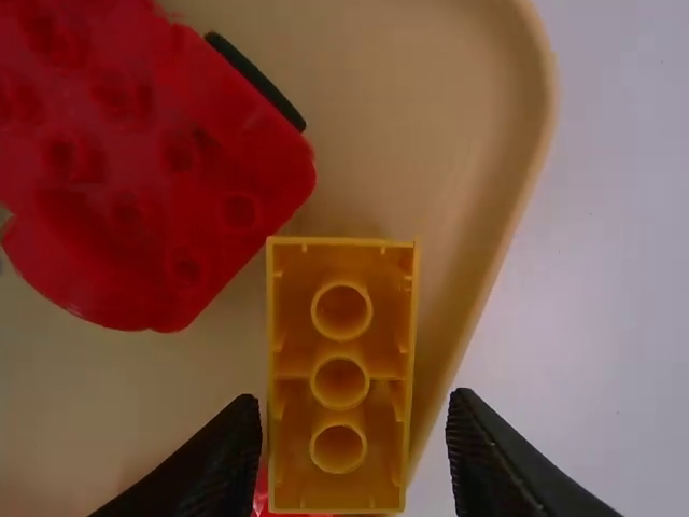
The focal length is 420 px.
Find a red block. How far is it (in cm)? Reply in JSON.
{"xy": [152, 171], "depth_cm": 8.2}
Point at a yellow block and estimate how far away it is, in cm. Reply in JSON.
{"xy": [342, 295], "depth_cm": 9.2}
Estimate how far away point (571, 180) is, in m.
0.11
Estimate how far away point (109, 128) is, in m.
0.08
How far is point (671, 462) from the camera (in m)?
0.13
